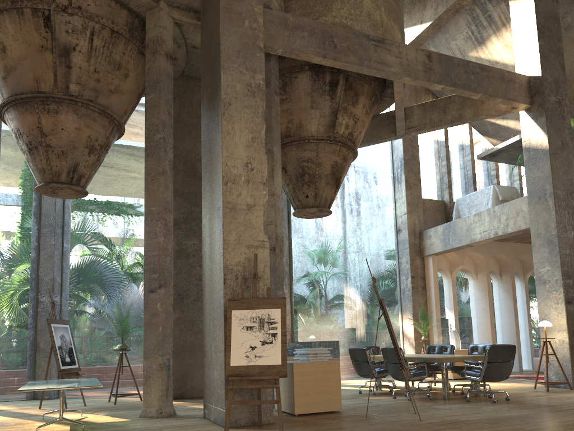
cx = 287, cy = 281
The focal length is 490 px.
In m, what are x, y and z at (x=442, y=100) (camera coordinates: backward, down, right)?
(-10.99, -4.06, 3.47)

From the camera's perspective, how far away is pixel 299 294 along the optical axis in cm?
5128

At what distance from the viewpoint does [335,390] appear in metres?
6.99

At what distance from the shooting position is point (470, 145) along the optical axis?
15.1 meters

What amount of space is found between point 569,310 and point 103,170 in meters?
44.6

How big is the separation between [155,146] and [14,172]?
44.0 meters

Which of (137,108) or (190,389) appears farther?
(137,108)

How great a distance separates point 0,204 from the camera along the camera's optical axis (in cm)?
3992

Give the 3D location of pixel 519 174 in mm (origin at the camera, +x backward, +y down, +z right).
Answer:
(-15748, -3447, 7428)

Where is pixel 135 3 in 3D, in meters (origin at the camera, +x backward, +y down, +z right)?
(-7.71, -4.36, -2.37)

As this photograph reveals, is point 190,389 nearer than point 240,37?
No

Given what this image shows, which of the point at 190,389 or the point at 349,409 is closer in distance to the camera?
the point at 349,409

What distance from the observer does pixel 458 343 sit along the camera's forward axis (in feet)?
156

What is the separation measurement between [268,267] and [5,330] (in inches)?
1539

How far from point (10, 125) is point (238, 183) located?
4381 millimetres

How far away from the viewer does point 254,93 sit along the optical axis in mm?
6641

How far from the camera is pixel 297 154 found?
9601mm

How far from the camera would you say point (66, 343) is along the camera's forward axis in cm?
869

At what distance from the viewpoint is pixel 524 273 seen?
15467 millimetres

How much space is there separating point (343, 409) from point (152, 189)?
172 inches

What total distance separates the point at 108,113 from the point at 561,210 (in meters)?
8.58

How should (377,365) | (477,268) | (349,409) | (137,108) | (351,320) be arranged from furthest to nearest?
(351,320) > (137,108) > (477,268) > (377,365) > (349,409)

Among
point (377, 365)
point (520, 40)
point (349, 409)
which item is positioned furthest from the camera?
point (520, 40)
